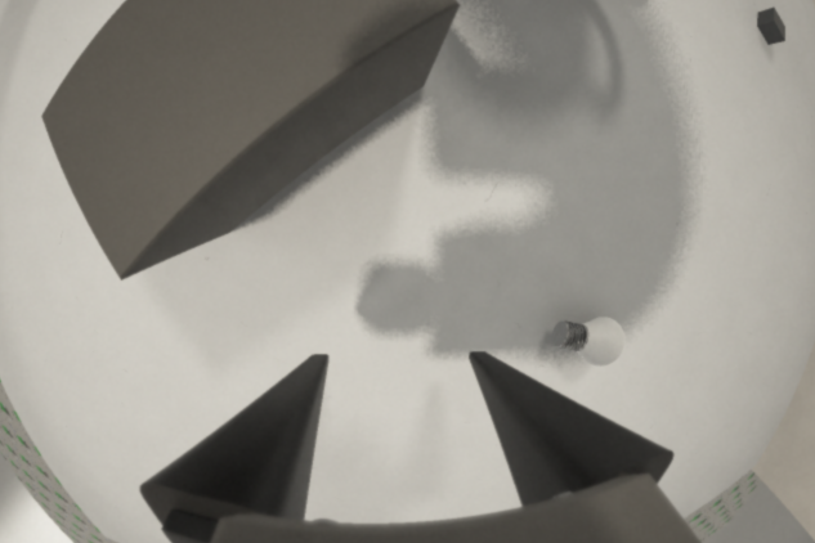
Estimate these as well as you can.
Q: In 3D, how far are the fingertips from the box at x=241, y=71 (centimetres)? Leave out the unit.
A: 10.5
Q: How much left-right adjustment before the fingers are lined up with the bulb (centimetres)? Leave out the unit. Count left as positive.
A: -9.7
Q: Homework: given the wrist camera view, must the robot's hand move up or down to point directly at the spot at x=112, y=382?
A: down
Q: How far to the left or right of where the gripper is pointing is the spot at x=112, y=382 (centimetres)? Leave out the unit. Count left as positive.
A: +19.9
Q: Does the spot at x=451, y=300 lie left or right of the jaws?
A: right
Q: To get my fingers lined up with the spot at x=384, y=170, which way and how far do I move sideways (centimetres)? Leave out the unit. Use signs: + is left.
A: +0.5
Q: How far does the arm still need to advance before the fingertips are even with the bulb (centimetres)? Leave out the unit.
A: 1.5
